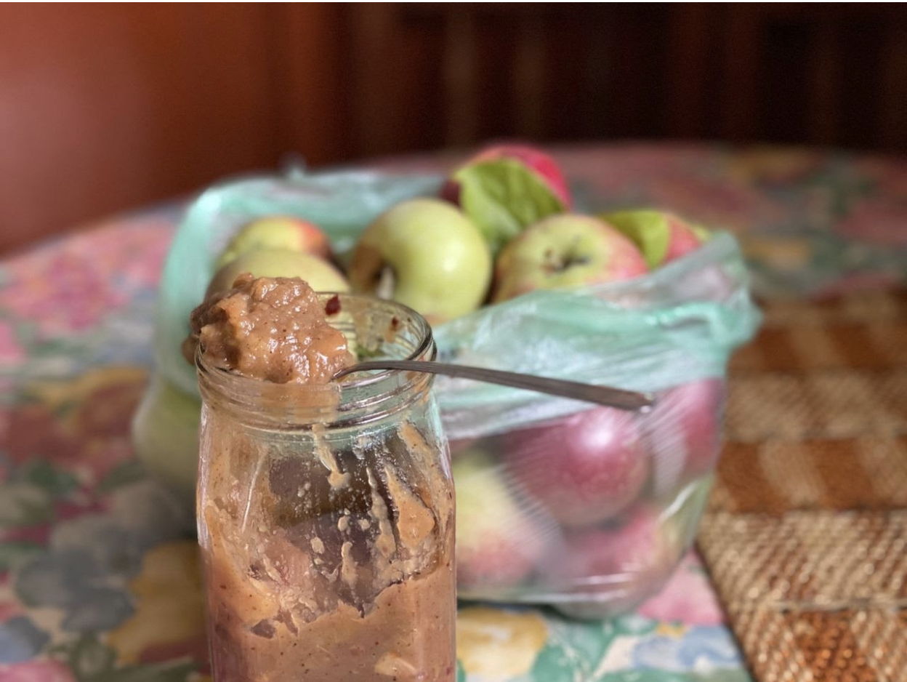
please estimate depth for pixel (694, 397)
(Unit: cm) 60 centimetres
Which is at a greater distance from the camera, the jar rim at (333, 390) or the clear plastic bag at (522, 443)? the clear plastic bag
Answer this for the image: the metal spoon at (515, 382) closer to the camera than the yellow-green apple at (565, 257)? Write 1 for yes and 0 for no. 1
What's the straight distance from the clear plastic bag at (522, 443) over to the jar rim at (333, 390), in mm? 127 millimetres
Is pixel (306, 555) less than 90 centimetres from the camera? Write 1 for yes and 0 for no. 1
